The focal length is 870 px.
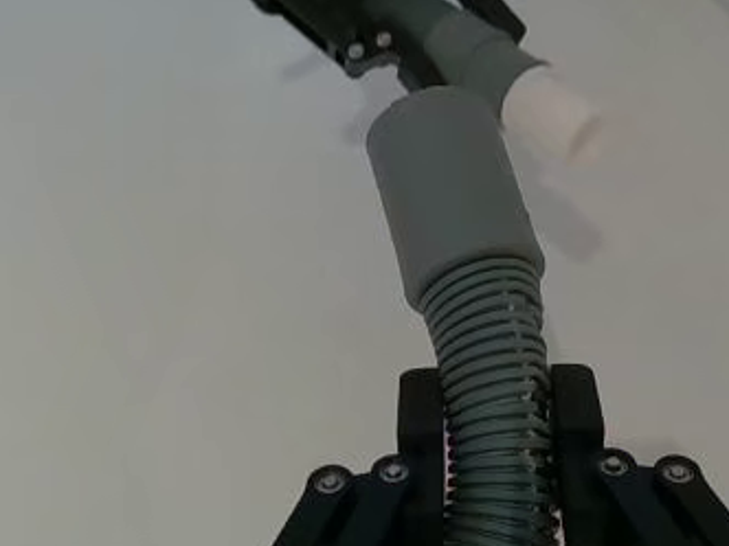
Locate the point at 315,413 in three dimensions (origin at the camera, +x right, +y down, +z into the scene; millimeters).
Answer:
(-18, 55, 338)

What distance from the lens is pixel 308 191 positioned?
42.2 centimetres

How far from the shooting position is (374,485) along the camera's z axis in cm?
14.9

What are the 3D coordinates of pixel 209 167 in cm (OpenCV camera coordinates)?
(-7.5, -5.2, 43.8)

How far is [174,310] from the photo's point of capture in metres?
0.377

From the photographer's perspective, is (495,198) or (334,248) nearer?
(495,198)

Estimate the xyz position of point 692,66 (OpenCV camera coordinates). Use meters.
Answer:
(0.198, -0.125, 0.503)

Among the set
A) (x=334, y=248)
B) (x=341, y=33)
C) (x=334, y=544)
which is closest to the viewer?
(x=334, y=544)

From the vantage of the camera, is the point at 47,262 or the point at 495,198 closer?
the point at 495,198

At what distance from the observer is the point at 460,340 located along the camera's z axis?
0.165 metres

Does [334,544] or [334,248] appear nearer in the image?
[334,544]

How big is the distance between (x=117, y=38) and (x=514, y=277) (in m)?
0.412

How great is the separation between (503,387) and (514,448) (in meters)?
0.012

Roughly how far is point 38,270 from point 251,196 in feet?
0.326

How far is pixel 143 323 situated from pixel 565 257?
19.0 centimetres

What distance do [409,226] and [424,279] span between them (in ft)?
0.040

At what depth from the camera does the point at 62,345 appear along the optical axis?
0.366 meters

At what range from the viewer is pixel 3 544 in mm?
305

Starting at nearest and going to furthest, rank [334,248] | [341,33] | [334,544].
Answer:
[334,544] < [341,33] < [334,248]

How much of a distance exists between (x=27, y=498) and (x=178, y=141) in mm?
202

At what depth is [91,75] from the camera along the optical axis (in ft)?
1.625

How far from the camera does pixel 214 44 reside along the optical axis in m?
0.509

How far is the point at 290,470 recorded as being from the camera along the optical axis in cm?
32.1
